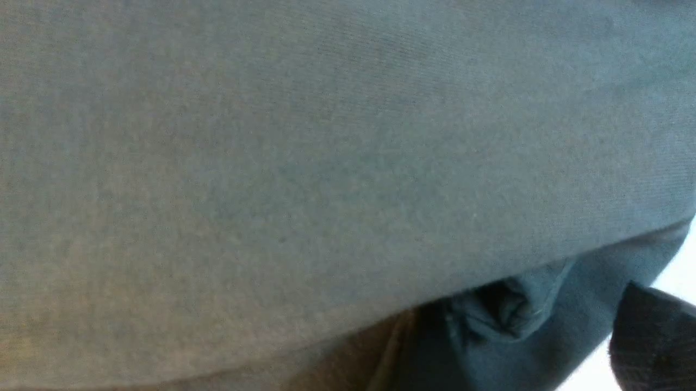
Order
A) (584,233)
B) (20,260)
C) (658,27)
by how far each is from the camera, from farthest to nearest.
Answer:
(658,27) > (584,233) > (20,260)

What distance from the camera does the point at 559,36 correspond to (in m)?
0.137

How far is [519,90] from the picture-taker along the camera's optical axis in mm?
128

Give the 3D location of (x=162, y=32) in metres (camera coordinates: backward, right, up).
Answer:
(-0.105, -0.040, 0.036)

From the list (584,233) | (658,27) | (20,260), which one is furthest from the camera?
(658,27)

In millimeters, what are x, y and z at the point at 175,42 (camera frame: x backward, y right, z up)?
(-106, -37, 34)

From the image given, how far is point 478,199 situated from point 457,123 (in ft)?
0.067

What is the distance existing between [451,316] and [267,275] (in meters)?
0.039

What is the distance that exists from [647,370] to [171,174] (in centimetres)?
11.1

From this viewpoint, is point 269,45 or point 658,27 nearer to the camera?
point 269,45

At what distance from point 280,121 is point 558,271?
0.254 feet

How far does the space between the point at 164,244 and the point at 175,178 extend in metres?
0.014

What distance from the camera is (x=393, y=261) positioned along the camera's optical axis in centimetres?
10.7

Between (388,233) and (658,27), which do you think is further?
(658,27)

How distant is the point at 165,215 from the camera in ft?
0.334

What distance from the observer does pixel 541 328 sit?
128mm

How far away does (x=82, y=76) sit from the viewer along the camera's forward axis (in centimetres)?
10.0

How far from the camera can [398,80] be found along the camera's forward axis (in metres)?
0.121

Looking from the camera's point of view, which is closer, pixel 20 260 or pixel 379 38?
pixel 20 260

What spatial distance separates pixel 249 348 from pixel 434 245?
0.149 ft

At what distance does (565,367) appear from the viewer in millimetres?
131

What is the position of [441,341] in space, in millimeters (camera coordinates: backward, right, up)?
(-92, 17, -26)

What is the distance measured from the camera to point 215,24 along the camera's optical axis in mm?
108
